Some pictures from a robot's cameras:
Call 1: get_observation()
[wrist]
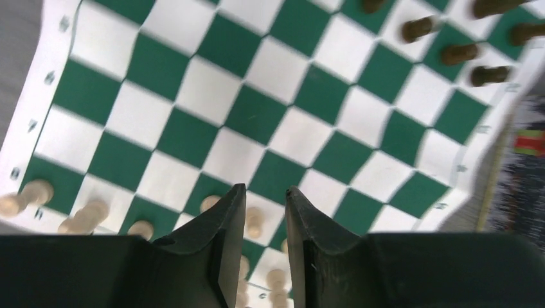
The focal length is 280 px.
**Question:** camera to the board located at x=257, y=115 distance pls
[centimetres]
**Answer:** 20.4

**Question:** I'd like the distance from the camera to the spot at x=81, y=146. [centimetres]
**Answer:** 19.7

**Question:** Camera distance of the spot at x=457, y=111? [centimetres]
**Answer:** 22.1

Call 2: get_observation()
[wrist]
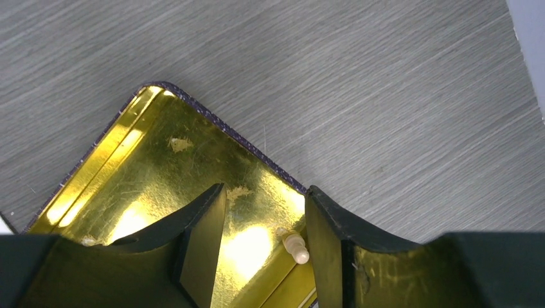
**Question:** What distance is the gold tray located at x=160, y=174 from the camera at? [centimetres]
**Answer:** 20.8

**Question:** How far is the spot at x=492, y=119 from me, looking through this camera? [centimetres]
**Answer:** 24.7

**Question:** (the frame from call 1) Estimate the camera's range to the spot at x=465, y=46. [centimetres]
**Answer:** 19.5

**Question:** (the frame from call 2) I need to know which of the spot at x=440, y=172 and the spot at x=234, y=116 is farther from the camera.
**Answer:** spot at x=440, y=172

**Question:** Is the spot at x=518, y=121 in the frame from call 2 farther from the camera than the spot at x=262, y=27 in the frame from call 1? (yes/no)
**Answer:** yes

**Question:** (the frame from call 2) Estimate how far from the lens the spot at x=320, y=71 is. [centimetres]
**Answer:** 21.8

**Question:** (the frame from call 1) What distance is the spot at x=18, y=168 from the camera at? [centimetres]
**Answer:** 19.5

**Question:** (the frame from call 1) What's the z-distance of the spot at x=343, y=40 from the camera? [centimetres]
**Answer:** 20.0

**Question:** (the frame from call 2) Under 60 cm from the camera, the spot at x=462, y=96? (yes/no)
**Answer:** yes

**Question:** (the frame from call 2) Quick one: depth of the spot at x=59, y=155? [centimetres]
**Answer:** 19.8

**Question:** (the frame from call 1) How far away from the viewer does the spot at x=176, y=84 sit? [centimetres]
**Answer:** 19.4

